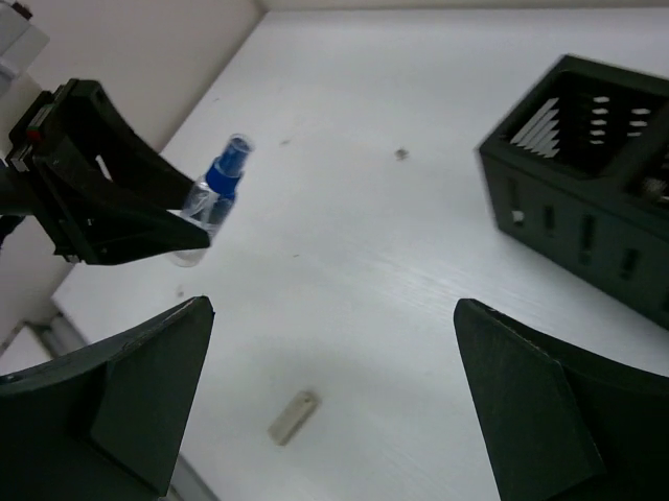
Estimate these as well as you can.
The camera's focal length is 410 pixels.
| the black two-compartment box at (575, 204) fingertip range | 214 mm |
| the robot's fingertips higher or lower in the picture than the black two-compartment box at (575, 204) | lower |
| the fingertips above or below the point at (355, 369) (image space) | above |
